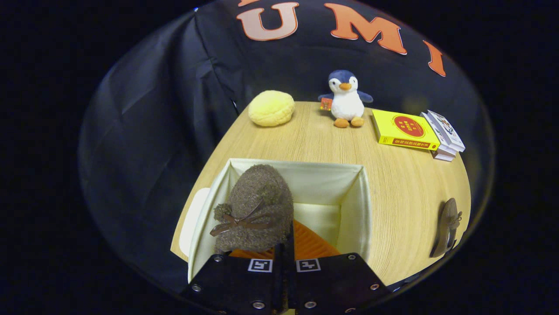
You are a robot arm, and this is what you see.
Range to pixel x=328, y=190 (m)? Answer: Around 0.221 metres.
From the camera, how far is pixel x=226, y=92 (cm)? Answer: Around 74.4 centimetres.
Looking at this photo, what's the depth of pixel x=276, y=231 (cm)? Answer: Around 10.6 centimetres.
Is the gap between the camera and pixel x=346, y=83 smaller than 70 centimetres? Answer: Yes.
